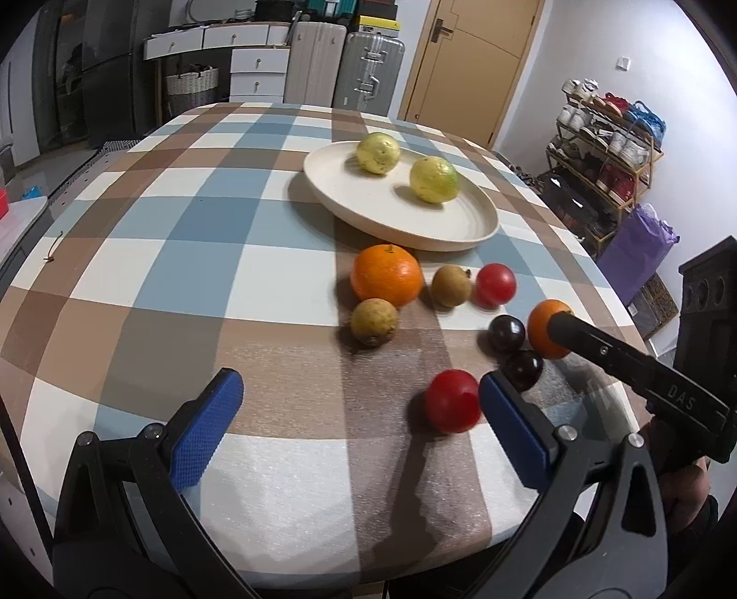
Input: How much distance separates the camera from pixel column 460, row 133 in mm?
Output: Pixel column 460, row 133 has a depth from the camera of 2177mm.
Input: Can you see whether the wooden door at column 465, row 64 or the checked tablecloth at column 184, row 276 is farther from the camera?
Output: Comparing the wooden door at column 465, row 64 with the checked tablecloth at column 184, row 276, the object at greater depth is the wooden door.
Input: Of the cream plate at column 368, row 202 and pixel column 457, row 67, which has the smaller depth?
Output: When the cream plate at column 368, row 202 and pixel column 457, row 67 are compared by distance to the camera, the closer is the cream plate at column 368, row 202.
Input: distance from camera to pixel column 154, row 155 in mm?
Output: Pixel column 154, row 155 lies at roughly 271mm from the camera.
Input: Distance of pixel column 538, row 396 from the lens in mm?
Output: From the viewpoint of this photo, pixel column 538, row 396 is 153mm away.
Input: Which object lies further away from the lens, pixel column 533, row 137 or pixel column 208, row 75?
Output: Of pixel column 533, row 137 and pixel column 208, row 75, the more distant from the viewpoint is pixel column 533, row 137.
